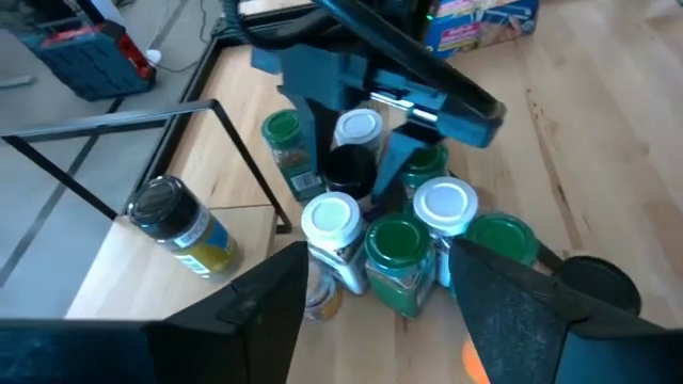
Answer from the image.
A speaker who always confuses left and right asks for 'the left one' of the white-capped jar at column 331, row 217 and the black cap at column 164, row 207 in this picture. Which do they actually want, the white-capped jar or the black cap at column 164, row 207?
The white-capped jar.
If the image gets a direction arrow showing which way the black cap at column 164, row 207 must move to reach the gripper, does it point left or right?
Right.
